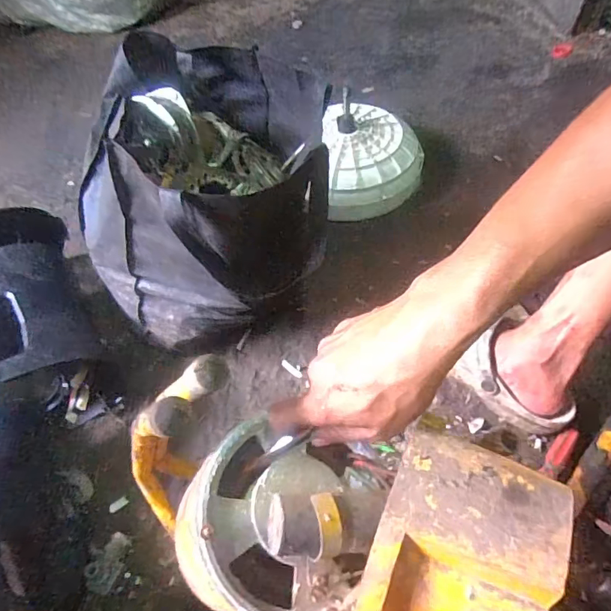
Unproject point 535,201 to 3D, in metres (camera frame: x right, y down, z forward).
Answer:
(0.136, -0.062, 0.276)

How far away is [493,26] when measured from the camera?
132.3 centimetres

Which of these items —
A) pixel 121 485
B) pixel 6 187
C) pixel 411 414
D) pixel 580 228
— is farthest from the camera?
pixel 6 187

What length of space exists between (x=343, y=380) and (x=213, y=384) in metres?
0.08

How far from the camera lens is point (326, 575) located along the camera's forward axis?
0.34m

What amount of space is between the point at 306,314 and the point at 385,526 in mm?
514

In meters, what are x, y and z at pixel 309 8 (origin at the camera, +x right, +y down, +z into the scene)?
(0.014, -0.954, 1.504)

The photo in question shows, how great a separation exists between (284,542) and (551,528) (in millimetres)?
165

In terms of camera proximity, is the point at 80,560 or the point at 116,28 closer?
the point at 80,560

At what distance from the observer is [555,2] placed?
1.24 m

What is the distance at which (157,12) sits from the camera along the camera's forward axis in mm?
1470

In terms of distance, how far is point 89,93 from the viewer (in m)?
1.22

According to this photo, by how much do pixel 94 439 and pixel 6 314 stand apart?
213 mm

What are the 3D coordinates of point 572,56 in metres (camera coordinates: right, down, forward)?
(0.673, -0.626, 1.172)

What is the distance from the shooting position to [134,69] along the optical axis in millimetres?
616

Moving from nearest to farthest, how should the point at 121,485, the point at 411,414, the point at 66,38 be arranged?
the point at 411,414
the point at 121,485
the point at 66,38

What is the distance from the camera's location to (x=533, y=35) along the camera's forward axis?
1257 millimetres

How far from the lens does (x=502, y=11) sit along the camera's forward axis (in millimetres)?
1360

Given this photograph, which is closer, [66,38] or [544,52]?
[544,52]

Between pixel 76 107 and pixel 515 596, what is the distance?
1373mm

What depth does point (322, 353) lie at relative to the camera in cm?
33.1

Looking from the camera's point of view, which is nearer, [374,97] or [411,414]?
[411,414]

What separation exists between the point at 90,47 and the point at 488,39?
1.20 metres
